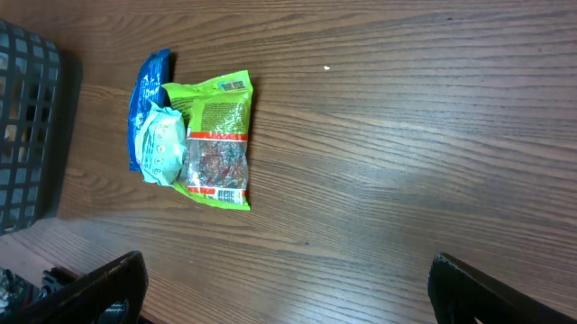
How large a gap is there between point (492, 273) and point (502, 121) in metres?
0.150

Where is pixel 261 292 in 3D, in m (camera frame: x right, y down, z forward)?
(-0.033, 0.176, 0.390)

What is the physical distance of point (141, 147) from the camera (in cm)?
40.7

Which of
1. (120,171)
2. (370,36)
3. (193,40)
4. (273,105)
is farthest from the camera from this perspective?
(120,171)

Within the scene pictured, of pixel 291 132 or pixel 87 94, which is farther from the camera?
pixel 87 94

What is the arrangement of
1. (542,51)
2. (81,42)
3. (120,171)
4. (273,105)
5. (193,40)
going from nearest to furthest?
(542,51)
(273,105)
(193,40)
(120,171)
(81,42)

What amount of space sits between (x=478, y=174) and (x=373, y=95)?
0.134 metres

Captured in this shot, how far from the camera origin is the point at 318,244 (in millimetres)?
358

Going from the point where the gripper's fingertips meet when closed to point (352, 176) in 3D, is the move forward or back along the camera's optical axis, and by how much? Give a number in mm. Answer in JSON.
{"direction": "forward", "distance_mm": 247}

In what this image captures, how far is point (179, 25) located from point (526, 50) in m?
0.443

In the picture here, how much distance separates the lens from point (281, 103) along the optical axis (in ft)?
1.243

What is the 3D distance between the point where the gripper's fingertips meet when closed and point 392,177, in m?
0.258

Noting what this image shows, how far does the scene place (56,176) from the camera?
0.564m

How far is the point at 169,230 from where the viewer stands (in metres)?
0.456

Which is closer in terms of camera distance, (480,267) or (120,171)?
(480,267)

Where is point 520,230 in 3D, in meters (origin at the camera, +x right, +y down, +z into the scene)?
(0.225, 0.067, 0.277)

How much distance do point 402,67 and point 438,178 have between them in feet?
0.414

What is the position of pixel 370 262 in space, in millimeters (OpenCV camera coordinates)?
(96, 117, 333)

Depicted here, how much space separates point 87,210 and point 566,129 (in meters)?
0.693

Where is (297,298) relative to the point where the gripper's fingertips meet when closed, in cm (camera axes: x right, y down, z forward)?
(1.4, 14.0, 27.4)

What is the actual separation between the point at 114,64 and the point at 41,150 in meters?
0.204

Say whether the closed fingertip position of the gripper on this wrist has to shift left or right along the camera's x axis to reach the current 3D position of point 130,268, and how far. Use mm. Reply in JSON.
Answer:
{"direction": "left", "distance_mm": 46}

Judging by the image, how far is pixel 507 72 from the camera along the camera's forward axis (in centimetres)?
28.2

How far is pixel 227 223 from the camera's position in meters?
0.412

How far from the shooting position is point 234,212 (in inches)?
16.03

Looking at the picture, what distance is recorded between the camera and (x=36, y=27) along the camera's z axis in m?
0.610

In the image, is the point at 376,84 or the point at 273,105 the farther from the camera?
the point at 273,105
